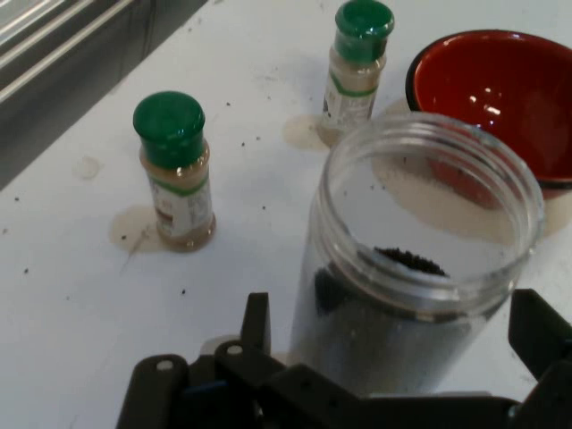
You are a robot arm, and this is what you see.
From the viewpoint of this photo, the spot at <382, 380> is 18.6cm away.
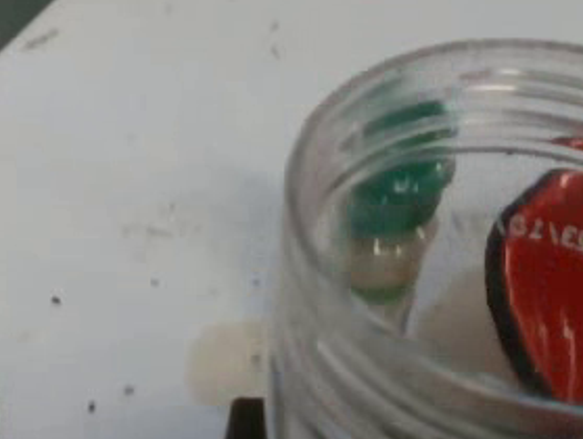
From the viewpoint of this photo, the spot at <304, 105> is 51.7cm away.
